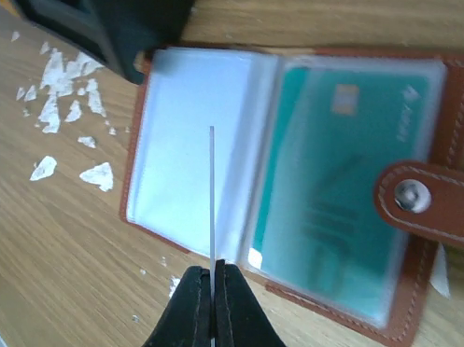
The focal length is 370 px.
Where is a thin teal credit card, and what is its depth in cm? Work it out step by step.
Location: (352, 120)
Opposite edges: (315, 297), (367, 63)
Size in pixels = √((367 − 315)² + (297 − 63)²) = 240 px
Real size ≈ 9.1 cm
Distance from the camera = focal length × real size / size in pixels = 370 × 9.1 / 240 = 14.0 cm
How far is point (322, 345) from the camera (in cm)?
14.8
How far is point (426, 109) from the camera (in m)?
0.12
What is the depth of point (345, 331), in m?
0.14
